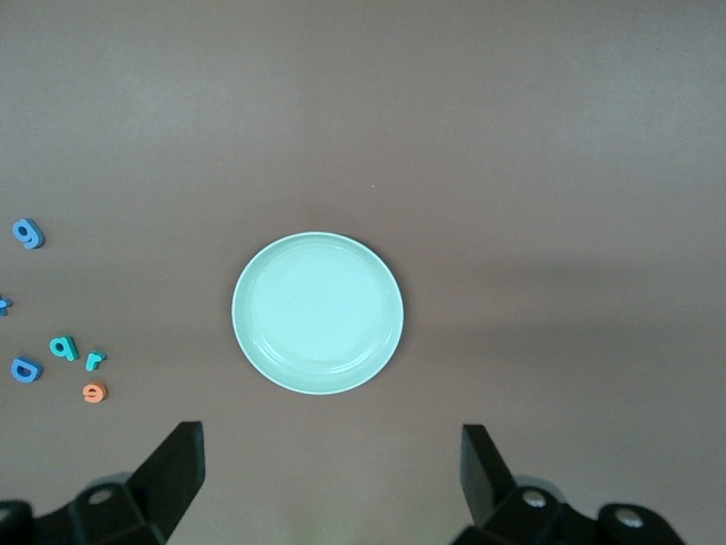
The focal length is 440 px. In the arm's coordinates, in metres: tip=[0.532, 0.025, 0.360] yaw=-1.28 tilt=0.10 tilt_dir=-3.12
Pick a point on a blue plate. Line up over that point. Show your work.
Blue plate: pixel (315, 300)
Spot straight below the gripper: (361, 261)
Offset right in the image ≈ -0.055 m
Offset up in the image ≈ -0.047 m
Image right, in the arm's axes = (cos(yaw), sin(yaw)) = (cos(-1.28), sin(-1.28)) = (0.287, -0.958)
Image up, in the arm's axes = (-sin(yaw), cos(yaw)) = (0.958, 0.287)
Move = offset right · image right + offset up · image up = -0.055 · (0.287, -0.958) + (-0.047) · (0.958, 0.287) = (-0.061, 0.039) m
Goal = tip + move = (0.532, 0.025) + (-0.061, 0.039) = (0.471, 0.064) m
Length of the move = √((-0.061)² + 0.039²) = 0.072 m
Lined up before moving (within 0.02 m)? 0.072 ≥ 0.02, so no
